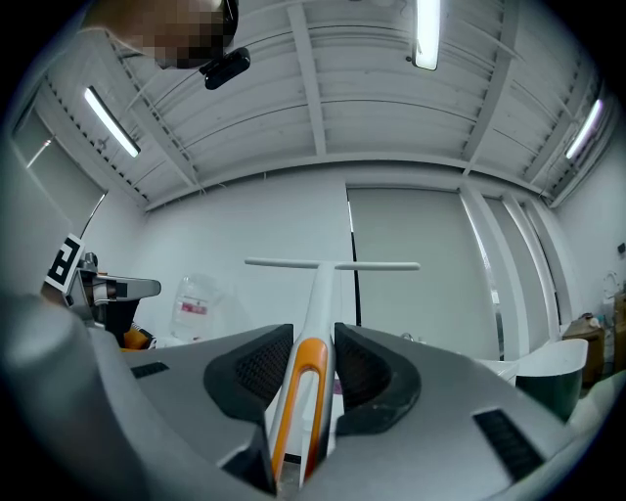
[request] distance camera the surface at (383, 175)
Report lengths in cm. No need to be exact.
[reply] 145 cm
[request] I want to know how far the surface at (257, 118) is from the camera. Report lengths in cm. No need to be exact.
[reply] 115 cm
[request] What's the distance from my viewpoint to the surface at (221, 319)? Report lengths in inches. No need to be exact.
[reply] 37 in
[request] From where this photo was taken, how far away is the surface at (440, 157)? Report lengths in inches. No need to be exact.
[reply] 48 in
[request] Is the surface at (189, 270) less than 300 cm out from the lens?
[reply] yep
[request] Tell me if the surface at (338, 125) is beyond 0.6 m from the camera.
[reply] yep
